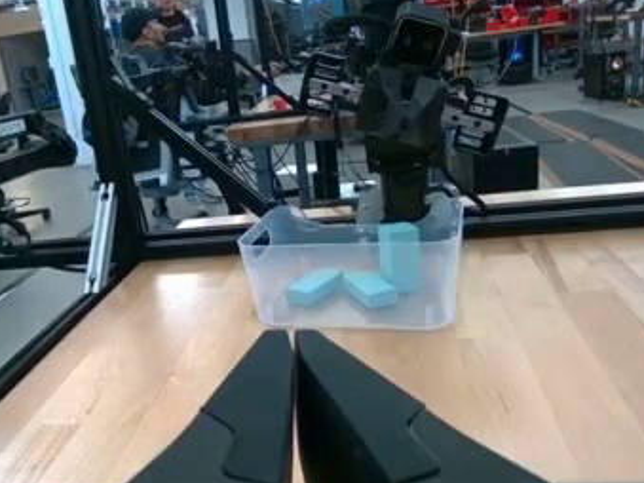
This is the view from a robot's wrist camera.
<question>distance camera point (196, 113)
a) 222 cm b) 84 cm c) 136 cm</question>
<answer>a</answer>
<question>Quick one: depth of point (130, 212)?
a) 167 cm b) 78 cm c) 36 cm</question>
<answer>b</answer>
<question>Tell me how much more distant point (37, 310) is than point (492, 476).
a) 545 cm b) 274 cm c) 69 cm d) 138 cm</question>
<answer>b</answer>
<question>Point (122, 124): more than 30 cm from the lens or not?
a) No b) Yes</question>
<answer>b</answer>
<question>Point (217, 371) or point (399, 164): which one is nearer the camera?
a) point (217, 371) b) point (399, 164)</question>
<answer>a</answer>
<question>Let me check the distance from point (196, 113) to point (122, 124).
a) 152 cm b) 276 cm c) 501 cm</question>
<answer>a</answer>
